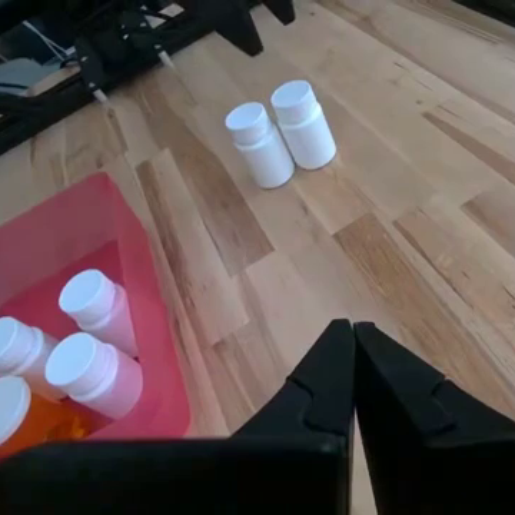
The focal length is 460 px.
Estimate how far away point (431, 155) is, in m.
0.39
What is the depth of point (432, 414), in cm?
6.3
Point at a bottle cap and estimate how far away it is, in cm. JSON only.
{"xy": [246, 122], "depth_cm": 38.1}
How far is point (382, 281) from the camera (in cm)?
33.2
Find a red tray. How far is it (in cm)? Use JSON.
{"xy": [79, 233], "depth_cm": 44.2}
